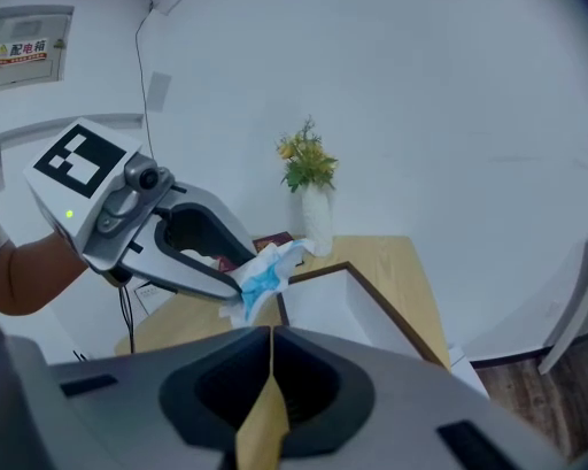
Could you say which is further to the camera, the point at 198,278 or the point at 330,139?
the point at 330,139

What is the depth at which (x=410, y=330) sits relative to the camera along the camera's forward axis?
0.15 meters

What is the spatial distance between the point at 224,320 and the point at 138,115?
101.3 centimetres

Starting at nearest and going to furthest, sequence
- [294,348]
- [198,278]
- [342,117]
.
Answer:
[294,348]
[198,278]
[342,117]

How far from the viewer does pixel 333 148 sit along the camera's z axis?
0.48 meters

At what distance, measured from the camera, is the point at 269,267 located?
0.435 ft

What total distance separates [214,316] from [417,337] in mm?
348

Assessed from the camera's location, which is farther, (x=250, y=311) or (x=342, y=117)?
(x=342, y=117)

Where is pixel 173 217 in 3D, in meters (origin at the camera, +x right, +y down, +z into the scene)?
(-0.105, -0.016, 0.131)

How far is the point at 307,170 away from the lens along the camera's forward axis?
374mm

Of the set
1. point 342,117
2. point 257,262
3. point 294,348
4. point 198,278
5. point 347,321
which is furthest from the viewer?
point 342,117

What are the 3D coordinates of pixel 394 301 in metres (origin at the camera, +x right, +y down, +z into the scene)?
(0.186, 0.119, 0.288)

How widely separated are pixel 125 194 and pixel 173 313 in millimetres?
355

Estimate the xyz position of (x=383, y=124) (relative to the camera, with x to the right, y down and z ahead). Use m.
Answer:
(0.248, -0.297, 0.411)

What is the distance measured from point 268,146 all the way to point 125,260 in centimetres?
55.5

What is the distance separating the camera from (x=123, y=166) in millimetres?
86

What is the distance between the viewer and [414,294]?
0.29 m

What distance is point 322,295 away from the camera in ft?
0.91

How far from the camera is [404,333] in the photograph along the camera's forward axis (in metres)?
0.15

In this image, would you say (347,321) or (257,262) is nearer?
(257,262)

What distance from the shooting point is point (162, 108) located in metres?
0.62

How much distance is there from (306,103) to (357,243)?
0.44 meters

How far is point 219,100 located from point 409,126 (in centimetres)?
64.1
